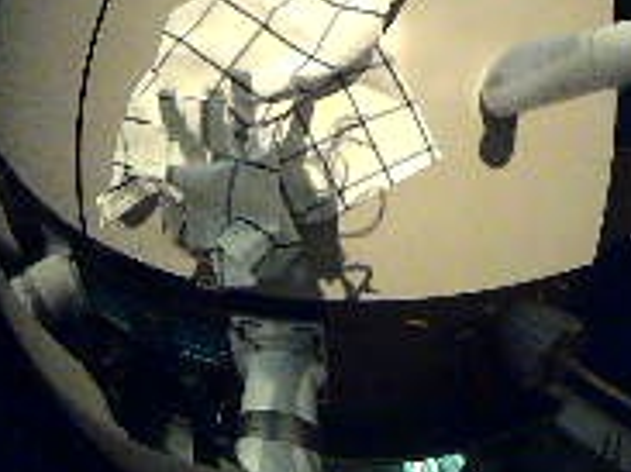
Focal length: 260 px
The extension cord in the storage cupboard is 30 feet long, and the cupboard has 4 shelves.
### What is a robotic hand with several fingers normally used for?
Grasping and handling objects

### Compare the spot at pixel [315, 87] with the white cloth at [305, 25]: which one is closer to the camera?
the white cloth at [305, 25]

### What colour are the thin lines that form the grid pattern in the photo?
Black

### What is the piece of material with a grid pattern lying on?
A pale beige surface

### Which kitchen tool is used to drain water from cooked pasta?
A colander

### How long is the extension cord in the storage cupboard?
The extension cord is 30 feet long.

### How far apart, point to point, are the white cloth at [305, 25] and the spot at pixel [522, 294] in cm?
175.2 centimetres

